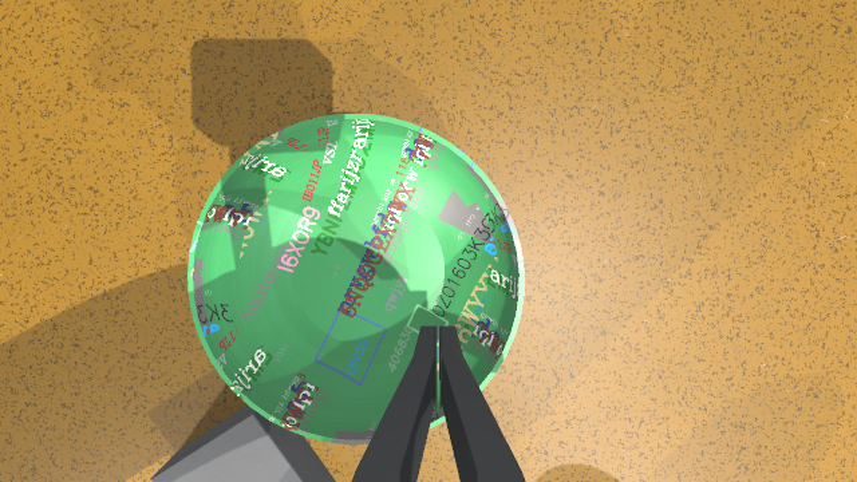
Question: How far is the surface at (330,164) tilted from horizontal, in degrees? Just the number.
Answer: 43

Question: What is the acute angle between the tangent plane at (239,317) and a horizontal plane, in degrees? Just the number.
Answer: 50

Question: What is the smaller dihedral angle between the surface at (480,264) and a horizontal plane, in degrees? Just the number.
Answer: 43

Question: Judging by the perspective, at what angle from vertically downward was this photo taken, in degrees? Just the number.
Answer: 5

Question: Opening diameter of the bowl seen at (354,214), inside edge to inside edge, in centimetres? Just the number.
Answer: 13.6

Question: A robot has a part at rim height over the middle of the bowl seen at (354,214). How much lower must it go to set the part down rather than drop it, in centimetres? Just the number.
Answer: 3.6

